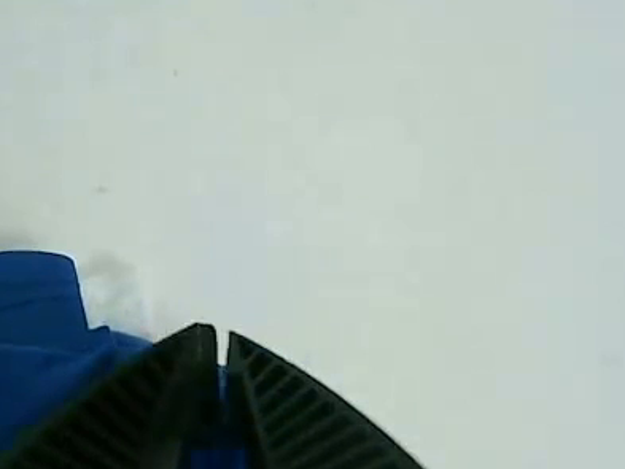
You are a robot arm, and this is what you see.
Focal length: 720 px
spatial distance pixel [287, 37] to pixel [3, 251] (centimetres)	10.4
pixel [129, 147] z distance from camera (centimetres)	18.8
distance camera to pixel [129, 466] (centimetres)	9.5
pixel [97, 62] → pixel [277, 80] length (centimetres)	5.1
